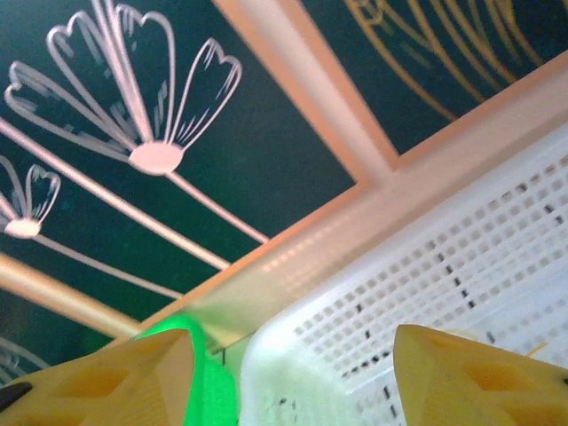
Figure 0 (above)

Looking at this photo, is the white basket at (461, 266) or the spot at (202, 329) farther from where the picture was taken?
the spot at (202, 329)
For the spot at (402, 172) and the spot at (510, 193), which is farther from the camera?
the spot at (402, 172)
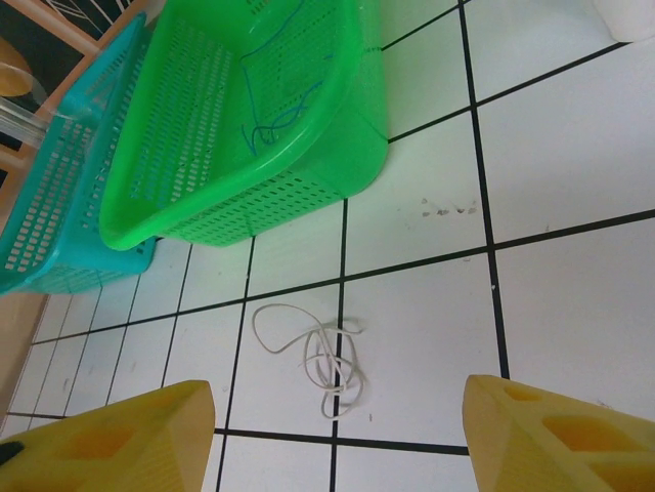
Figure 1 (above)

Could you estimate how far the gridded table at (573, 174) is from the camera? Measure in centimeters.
20cm
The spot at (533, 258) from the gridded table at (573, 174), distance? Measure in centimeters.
5cm
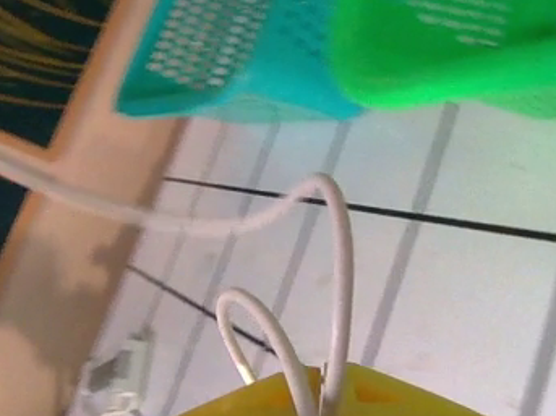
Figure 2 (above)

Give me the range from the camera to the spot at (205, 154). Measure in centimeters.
63cm
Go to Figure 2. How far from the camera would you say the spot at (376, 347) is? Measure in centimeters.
34cm
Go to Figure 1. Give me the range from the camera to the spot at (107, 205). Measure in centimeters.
34cm
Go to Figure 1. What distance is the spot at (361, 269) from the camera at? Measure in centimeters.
27cm
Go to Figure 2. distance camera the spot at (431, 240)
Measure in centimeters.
33cm
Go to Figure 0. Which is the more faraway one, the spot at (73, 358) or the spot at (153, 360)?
the spot at (73, 358)
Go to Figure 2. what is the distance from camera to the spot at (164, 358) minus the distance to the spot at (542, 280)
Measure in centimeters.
27cm
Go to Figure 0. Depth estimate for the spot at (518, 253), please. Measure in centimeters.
27cm
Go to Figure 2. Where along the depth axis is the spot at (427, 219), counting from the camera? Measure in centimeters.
34cm
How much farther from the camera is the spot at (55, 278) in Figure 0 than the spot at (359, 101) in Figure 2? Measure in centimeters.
11cm
